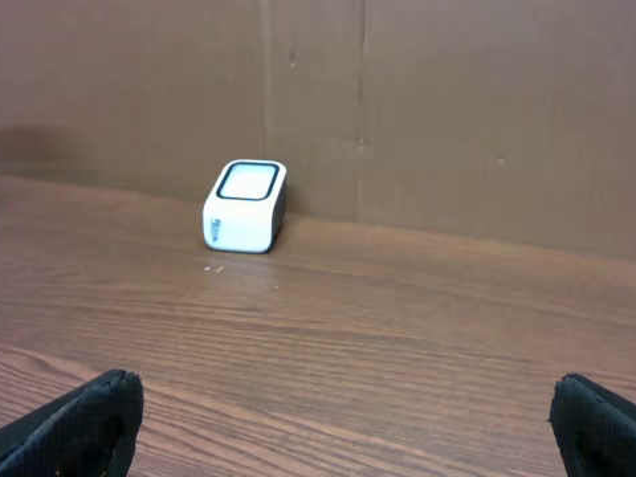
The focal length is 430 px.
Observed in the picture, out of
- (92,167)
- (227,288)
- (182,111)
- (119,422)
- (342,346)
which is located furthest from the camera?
(92,167)

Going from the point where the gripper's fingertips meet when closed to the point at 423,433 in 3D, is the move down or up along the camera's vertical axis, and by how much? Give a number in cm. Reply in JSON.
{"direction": "down", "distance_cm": 10.6}

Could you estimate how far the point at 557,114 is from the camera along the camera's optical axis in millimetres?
503

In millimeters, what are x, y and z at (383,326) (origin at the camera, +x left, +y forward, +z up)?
(-64, 417, -86)

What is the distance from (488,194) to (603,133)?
0.153m

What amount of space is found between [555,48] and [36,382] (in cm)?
61.6

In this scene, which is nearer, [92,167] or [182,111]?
[182,111]

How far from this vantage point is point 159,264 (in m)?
0.533

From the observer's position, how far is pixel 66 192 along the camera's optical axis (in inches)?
30.30

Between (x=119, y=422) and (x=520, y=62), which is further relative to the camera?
(x=520, y=62)

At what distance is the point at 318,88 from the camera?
0.596m

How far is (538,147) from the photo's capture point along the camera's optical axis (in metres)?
0.525

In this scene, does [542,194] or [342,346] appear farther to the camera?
[542,194]

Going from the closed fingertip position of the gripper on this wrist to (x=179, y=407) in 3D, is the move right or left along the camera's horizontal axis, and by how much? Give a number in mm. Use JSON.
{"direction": "left", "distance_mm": 111}

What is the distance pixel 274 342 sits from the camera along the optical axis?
0.399 metres

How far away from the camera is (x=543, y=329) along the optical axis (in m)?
0.408

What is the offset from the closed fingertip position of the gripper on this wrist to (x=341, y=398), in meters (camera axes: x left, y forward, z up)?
(-0.012, 0.241, -0.090)

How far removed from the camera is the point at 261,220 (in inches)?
21.13

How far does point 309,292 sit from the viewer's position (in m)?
0.473

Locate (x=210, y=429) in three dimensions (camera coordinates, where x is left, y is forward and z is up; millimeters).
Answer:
(77, 312, -137)

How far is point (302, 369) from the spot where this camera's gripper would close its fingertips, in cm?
28.2

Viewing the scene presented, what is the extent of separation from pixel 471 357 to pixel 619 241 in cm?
32.2

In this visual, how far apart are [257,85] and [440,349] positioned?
0.449 metres

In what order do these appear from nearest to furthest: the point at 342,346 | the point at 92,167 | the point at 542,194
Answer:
the point at 342,346
the point at 542,194
the point at 92,167

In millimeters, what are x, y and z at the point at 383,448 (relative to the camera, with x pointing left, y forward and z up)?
(-45, 293, -145)

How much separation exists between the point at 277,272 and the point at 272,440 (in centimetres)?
23.5

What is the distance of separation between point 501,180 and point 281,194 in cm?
29.4
